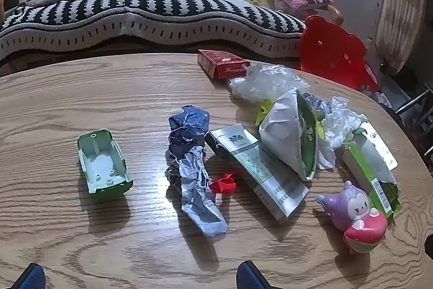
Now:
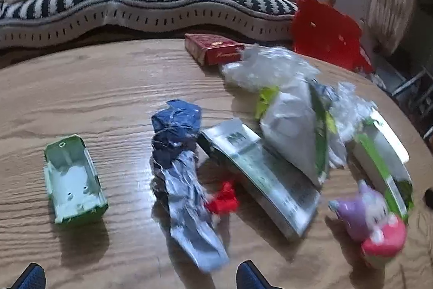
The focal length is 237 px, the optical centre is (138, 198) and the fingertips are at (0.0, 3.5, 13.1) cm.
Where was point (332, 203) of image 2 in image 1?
[318, 196]
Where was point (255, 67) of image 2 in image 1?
[256, 82]
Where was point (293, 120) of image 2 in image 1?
[283, 125]
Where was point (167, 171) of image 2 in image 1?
[180, 160]
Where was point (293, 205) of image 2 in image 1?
[283, 194]
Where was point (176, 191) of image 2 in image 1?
[188, 176]
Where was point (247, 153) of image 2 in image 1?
[245, 151]
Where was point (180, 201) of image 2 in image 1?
[191, 183]
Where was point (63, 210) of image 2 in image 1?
[94, 186]
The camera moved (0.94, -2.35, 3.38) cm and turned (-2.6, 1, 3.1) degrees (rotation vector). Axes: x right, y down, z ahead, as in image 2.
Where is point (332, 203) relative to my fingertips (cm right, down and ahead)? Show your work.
Same point in image 1: (318, 196)
Lens distortion: too large to triangulate
Depth by eye ~ 15.5 cm
Right of the camera ~ 16.9 cm
Down from the camera ~ 0.4 cm
From the fingertips = (right, down, depth) - fingertips = (16.9, 0.4, 15.5) - (0.0, 3.5, 13.1) = (16.9, -3.1, 2.4) cm
Between the fingers? no
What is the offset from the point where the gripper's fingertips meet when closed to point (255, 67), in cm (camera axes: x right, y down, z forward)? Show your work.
Same point in image 1: (256, 82)
Lens distortion: too large to triangulate
Depth by eye ~ 18.4 cm
Right of the camera ~ 11.4 cm
Down from the camera ~ -12.6 cm
From the fingertips = (right, down, depth) - fingertips = (11.4, -12.6, 18.4) - (0.0, 3.5, 13.1) = (11.4, -16.1, 5.3) cm
Between the fingers? no
